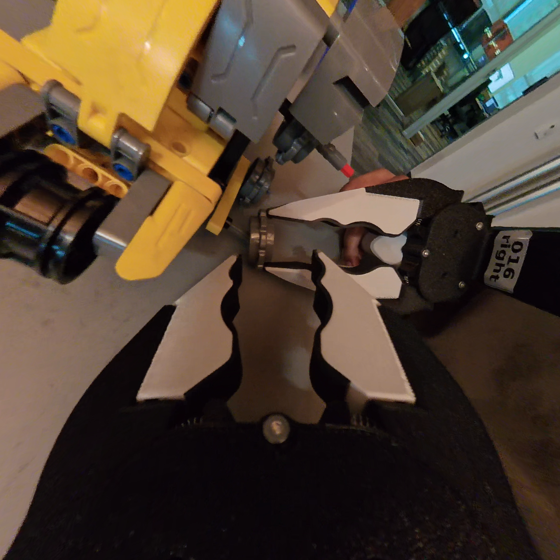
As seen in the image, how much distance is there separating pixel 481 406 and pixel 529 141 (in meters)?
3.13

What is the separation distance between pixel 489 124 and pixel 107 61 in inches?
127.95

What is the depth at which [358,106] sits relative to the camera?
0.286ft

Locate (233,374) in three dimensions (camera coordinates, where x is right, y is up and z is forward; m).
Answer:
(-0.014, -0.028, 0.071)

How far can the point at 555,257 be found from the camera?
4.81 inches

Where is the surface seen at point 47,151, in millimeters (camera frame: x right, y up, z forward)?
(-63, 35, 64)

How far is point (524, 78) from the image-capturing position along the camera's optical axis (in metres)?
3.06

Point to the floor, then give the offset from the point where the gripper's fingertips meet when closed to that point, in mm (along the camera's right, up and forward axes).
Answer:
(500, 379), offset (193, -101, 53)

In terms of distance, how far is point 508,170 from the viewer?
7.572 feet

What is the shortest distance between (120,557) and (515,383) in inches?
11.08

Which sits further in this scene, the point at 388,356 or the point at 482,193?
the point at 482,193

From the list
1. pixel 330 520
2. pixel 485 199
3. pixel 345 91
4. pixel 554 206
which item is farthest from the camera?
pixel 485 199

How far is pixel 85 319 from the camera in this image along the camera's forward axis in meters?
0.11

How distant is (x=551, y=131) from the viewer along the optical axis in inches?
79.52

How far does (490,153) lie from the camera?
228.1 centimetres

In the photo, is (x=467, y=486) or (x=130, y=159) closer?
(x=467, y=486)

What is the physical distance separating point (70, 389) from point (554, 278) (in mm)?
236

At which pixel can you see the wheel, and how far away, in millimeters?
(260, 239), 148 millimeters

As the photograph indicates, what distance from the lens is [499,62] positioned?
2.56 m
